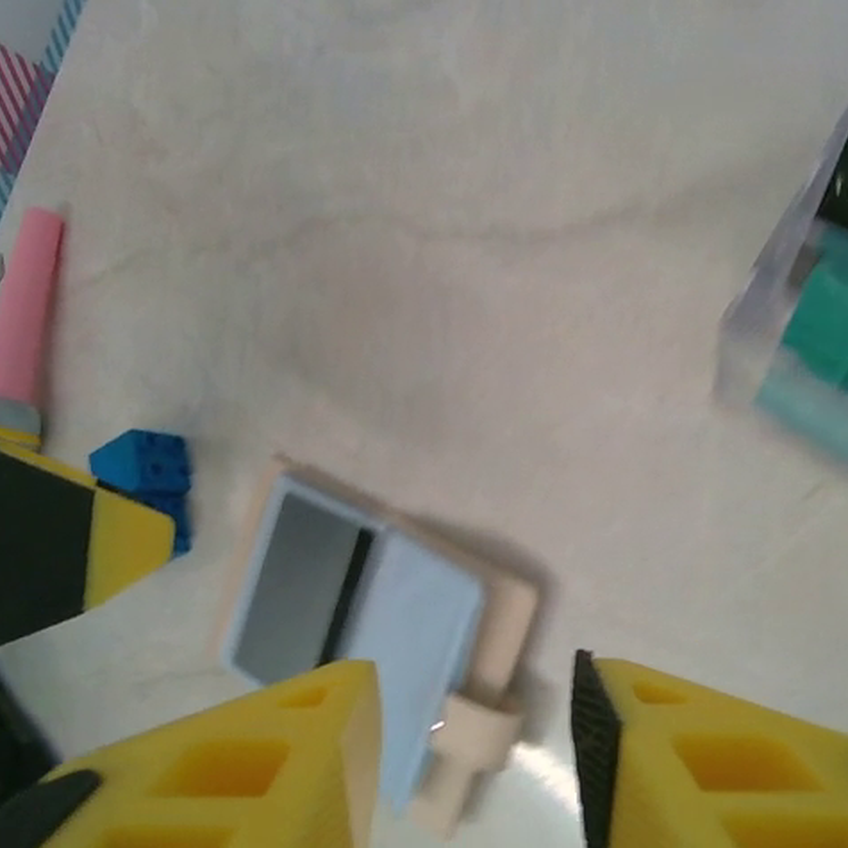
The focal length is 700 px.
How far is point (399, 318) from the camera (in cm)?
31.9
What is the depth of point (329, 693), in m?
0.078
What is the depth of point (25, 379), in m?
0.448
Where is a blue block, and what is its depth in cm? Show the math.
Location: (149, 463)
Edges: (90, 462), (190, 462)
Size in pixels = 190 − 90 = 100 px
Physical size ≈ 5.1 cm
Depth = focal length × physical size / size in pixels = 700 × 5.1 / 100 = 35.7 cm
